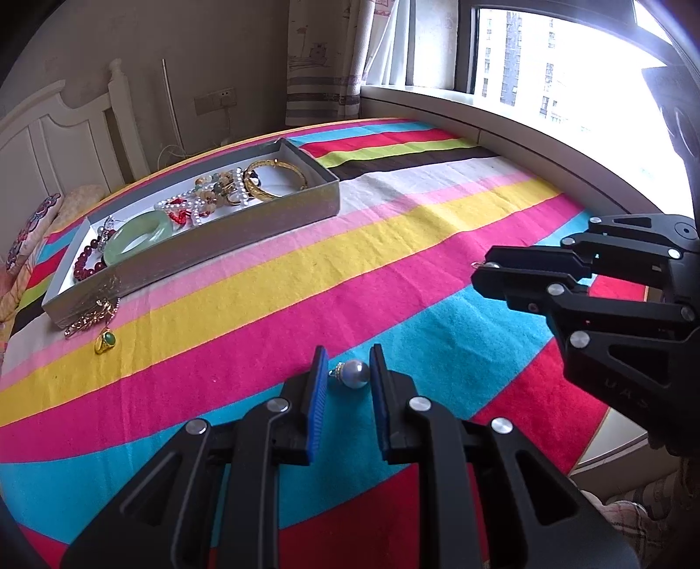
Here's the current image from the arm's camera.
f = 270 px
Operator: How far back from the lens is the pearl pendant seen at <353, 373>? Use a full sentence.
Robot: The camera sees the pearl pendant seen at <353, 373> at a depth of 4.6 inches.
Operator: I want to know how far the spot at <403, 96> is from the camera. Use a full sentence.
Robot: In this image, the depth of the spot at <403, 96> is roughly 20.1 inches.
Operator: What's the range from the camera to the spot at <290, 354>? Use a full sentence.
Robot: The camera sees the spot at <290, 354> at a depth of 5.3 inches.
